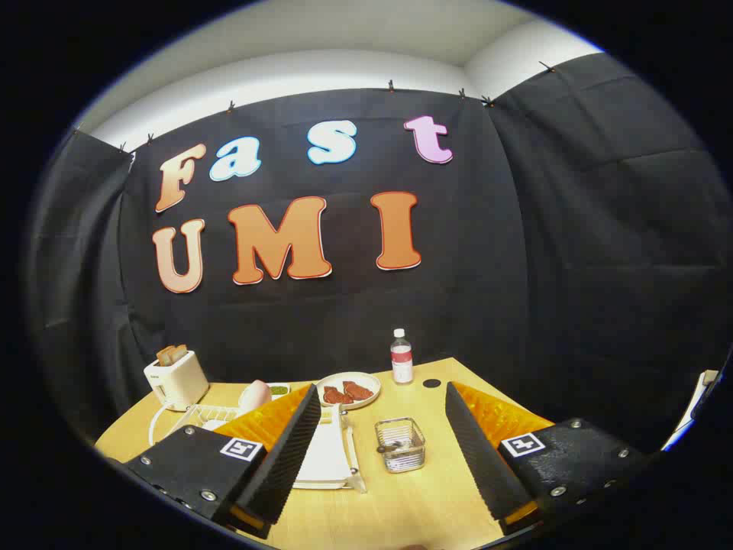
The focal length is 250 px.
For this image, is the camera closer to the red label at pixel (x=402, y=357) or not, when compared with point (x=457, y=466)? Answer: No
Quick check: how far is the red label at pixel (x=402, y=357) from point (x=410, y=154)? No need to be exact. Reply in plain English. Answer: Around 0.81 meters, point to point.
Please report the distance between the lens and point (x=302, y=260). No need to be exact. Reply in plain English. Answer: It's about 0.80 meters away.
